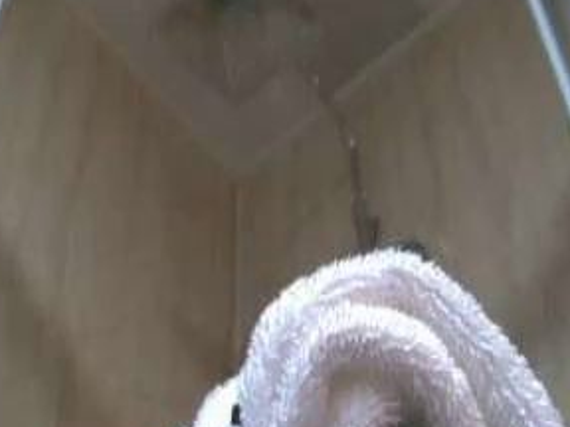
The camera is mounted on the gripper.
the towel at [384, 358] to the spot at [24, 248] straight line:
104cm.
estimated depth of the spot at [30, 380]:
102cm.
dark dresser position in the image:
Can't see any dark dresser.
